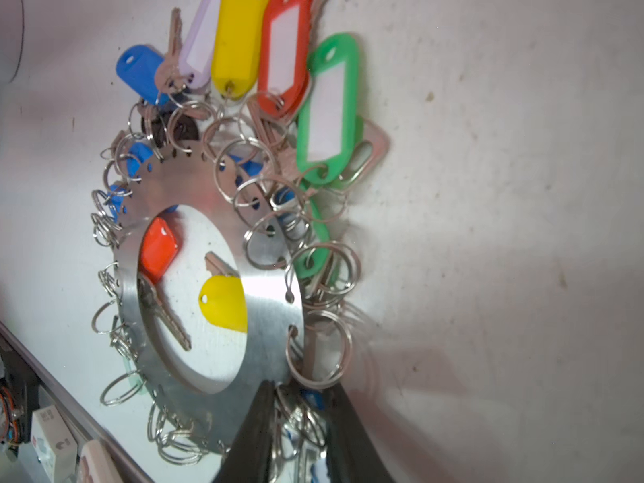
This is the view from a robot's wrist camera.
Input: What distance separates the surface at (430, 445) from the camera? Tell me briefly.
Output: Maybe 9.0 centimetres.
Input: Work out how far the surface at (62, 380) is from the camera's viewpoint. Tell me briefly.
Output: Maybe 22.4 centimetres.
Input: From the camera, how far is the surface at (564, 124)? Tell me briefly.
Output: Maybe 7.1 centimetres.
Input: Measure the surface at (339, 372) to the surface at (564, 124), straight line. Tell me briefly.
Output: About 8.9 centimetres, straight-line.
